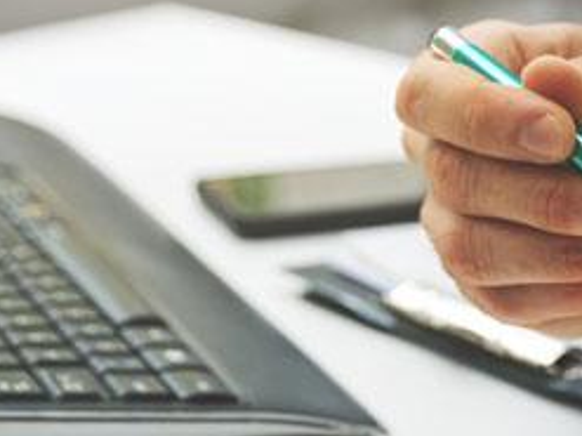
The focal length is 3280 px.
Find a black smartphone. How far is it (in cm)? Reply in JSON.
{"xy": [314, 199], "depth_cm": 137.1}
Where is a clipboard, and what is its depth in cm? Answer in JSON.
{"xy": [543, 373], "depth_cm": 114.6}
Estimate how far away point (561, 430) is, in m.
1.11
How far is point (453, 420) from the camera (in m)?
1.12
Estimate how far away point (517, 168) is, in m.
1.07
